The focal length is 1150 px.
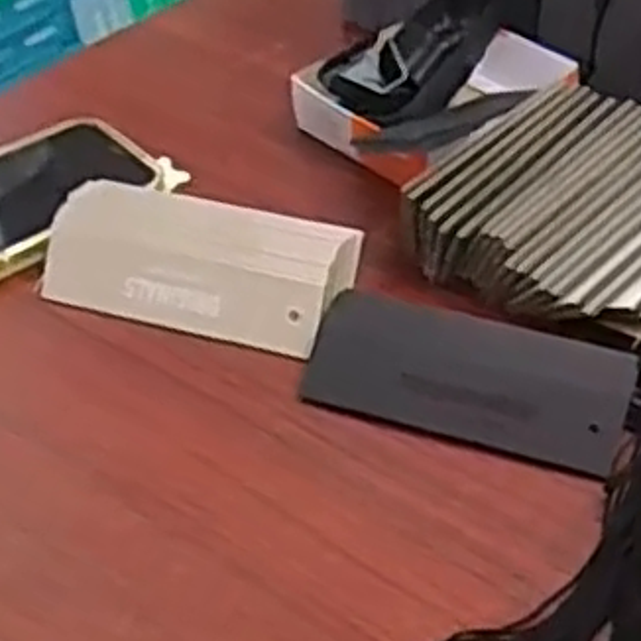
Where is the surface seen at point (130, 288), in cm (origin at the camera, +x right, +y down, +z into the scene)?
(-7.8, -1.3, 49.7)

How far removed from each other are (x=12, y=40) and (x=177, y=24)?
981 mm

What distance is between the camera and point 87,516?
1.376 feet

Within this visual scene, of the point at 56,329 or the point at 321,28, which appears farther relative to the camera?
the point at 321,28

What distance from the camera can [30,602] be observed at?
1.287 feet

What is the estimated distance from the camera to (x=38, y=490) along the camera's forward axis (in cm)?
43.2

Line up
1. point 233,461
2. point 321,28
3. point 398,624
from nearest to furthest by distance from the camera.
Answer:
point 398,624
point 233,461
point 321,28

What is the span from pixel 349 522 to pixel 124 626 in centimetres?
8.3

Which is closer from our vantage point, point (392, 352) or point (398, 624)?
point (398, 624)

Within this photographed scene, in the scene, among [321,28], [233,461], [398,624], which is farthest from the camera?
[321,28]

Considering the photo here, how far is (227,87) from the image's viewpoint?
730mm

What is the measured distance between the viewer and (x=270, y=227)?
483mm

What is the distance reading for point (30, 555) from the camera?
0.410 metres

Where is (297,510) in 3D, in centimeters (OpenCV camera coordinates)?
(-0.8, 6.9, 41.7)

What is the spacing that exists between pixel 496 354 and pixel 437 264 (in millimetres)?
65

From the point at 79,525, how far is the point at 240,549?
0.190 ft

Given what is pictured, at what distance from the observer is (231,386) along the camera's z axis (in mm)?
467

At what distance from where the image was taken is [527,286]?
0.469 m

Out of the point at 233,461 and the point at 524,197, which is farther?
the point at 524,197

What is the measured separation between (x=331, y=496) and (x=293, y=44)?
420 millimetres

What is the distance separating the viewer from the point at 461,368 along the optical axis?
0.448 m

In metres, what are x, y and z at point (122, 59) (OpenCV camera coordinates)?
(-0.113, -0.152, 0.705)

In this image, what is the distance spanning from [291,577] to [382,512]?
4.1 cm
